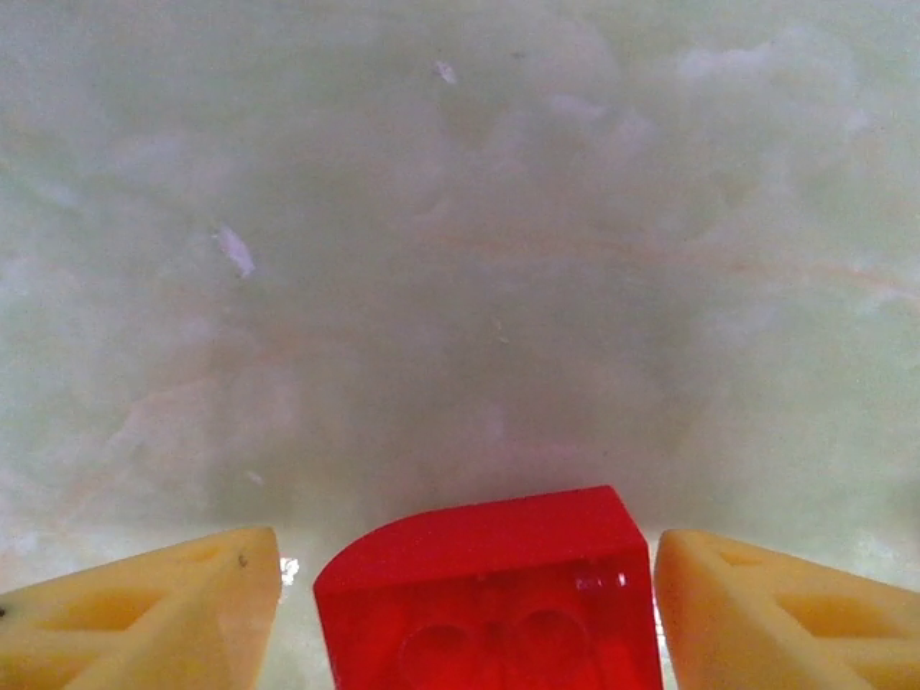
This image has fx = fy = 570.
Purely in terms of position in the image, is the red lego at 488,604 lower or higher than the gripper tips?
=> lower
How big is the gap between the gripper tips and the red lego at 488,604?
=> 16 millimeters
